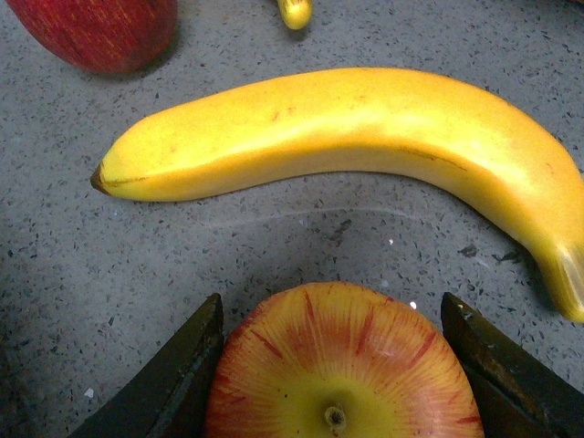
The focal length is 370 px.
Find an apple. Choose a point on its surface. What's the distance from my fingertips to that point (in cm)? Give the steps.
Where the fingertips would meet: at (323, 301), depth: about 10.2 cm
Apple: at (338, 366), depth: about 7.1 cm
Ahead = object depth - fingertip depth = 7.1 - 10.2 = -3.1 cm
Right of the fingertips: about 0.0 cm
Down from the fingertips: about 0.6 cm
Distance = sqrt(ahead^2 + right^2 + down^2) = sqrt((-3.1)^2 + 0.0^2 + 0.6^2) = 3.2 cm
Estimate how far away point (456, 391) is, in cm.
7.1
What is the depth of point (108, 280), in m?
0.147
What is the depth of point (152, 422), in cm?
5.9
